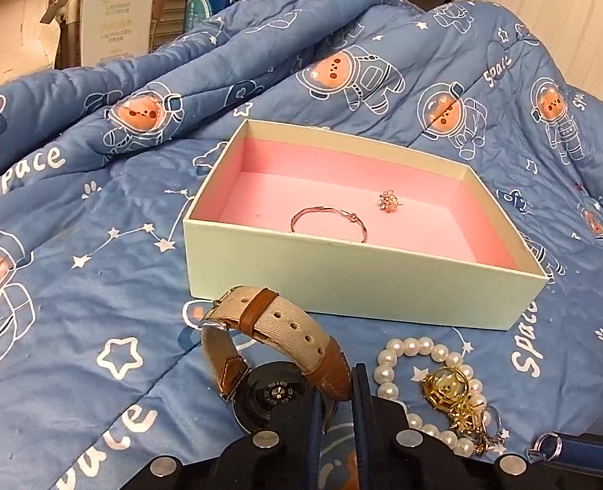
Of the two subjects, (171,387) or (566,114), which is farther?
(566,114)

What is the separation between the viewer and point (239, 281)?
163 millimetres

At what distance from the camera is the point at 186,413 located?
11.9cm

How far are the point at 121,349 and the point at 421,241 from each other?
21.4 centimetres

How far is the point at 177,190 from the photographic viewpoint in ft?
0.789

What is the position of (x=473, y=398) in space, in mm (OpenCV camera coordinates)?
(86, 76, 140)

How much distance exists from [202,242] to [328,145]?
159 mm

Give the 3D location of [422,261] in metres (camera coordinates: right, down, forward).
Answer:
(0.057, 0.007, 0.151)

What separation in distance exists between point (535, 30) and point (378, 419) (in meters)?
1.467

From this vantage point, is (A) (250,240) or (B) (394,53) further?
(B) (394,53)

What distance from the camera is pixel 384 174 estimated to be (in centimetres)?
28.2

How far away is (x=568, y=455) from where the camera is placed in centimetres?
10.2

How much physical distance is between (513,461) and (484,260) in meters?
0.197

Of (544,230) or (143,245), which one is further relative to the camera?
(544,230)

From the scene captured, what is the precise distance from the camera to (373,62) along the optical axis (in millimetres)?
317

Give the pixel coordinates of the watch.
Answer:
(274, 352)

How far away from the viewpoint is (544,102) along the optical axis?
0.359 metres

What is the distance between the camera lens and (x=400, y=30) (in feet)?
1.034
